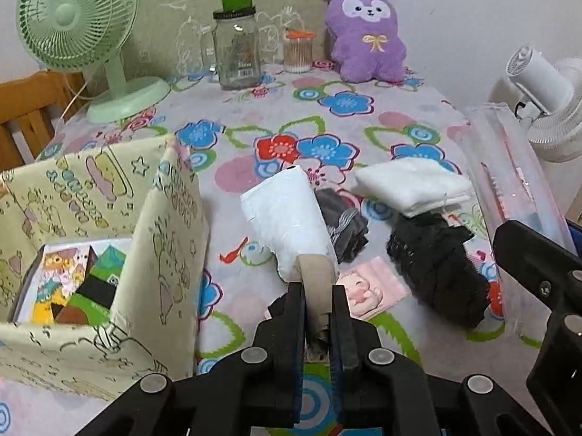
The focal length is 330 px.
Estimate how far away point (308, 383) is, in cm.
17.9
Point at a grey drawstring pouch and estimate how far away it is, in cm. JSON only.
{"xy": [343, 223], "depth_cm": 22.9}
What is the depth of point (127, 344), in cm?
10.6
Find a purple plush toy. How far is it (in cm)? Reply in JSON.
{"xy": [364, 33], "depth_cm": 50.1}
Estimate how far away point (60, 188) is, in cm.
20.9
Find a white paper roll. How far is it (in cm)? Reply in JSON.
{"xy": [288, 220], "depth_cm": 13.8}
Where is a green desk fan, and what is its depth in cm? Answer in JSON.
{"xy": [80, 15], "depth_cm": 30.9}
